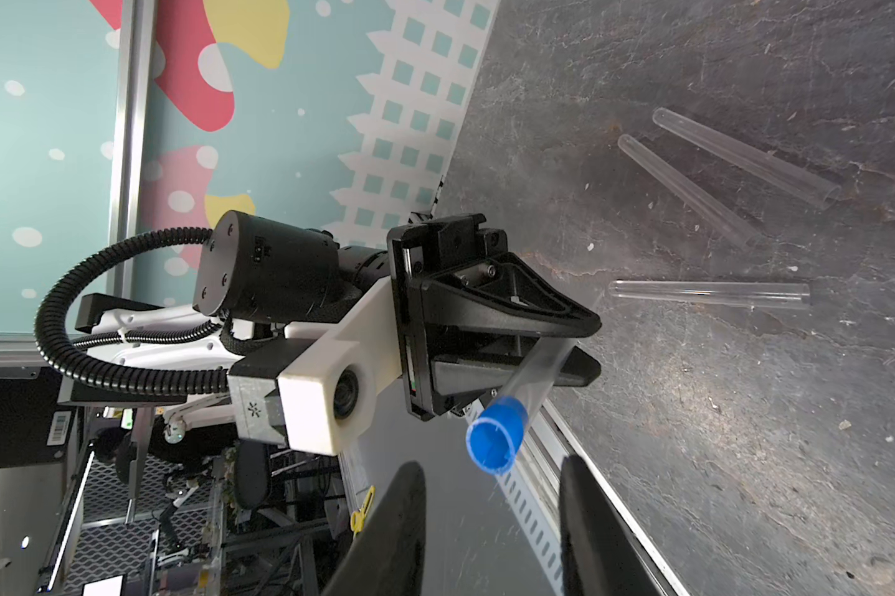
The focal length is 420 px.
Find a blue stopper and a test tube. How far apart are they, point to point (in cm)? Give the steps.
Blue stopper: pixel (497, 430), depth ≈ 13.0 cm
Test tube: pixel (701, 292), depth ≈ 31.3 cm
Offset in the image plane ≈ 16.0 cm
Depth offset = 31.3 − 13.0 = 18.3 cm
Straight-line distance = √(offset in the image plane² + depth offset²) = √(16.0² + 18.3²) = 24.3 cm
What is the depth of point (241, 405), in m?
0.17
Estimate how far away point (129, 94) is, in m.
0.51
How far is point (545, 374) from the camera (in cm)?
15.8
